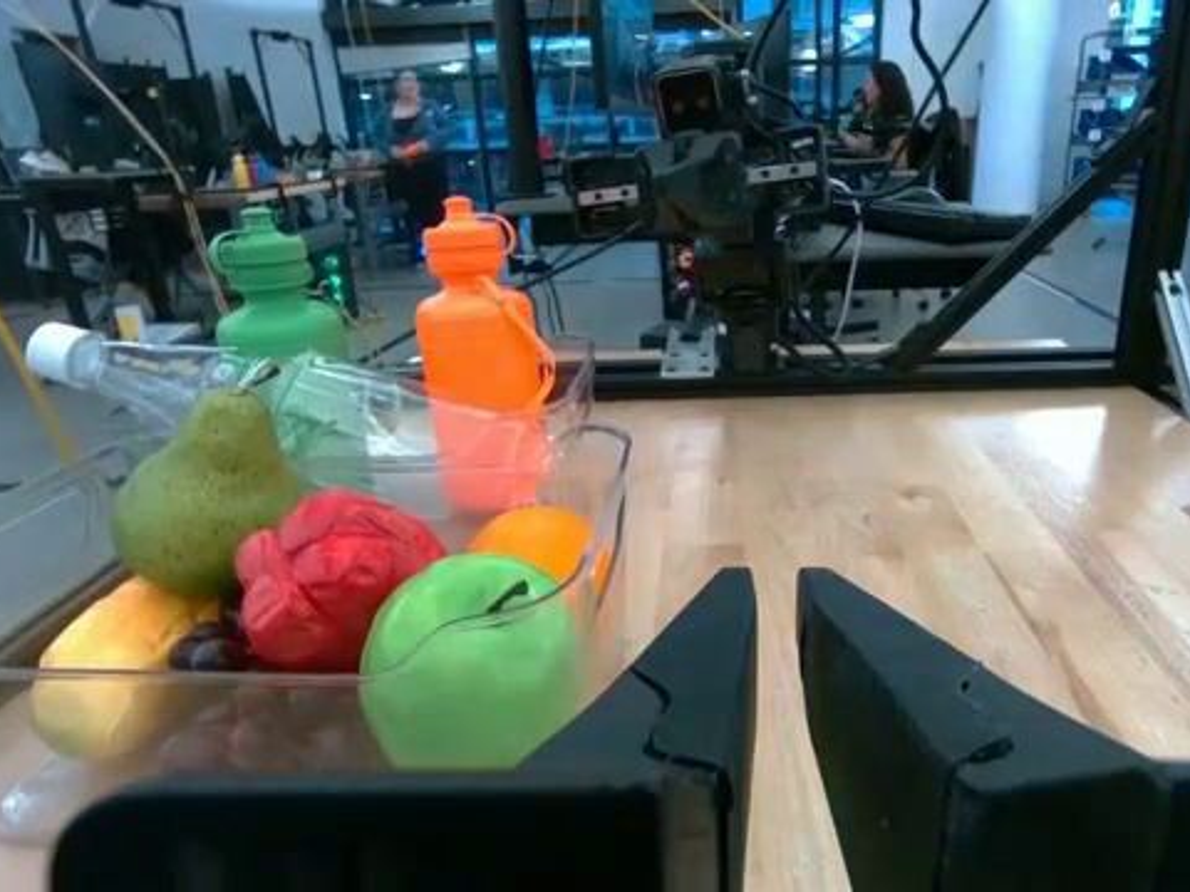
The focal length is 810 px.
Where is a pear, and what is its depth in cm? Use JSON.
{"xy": [211, 491], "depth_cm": 33.5}
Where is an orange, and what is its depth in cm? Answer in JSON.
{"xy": [536, 533], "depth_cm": 35.9}
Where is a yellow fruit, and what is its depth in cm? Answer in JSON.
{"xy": [102, 717], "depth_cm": 27.9}
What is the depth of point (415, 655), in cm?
25.8
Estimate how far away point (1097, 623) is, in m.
0.41
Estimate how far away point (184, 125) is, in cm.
426.8
